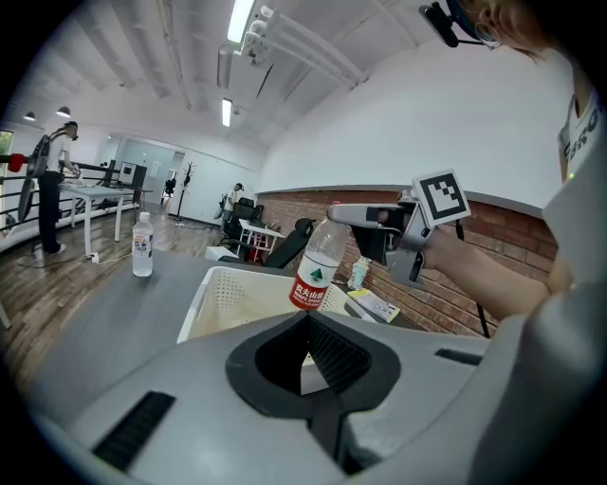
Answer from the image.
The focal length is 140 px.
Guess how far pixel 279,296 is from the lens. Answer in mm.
387
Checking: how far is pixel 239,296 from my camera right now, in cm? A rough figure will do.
34
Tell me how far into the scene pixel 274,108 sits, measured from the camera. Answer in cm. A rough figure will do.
237
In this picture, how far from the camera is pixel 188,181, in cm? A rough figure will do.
340
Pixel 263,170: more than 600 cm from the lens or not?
no
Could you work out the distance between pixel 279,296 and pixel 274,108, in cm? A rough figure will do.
360
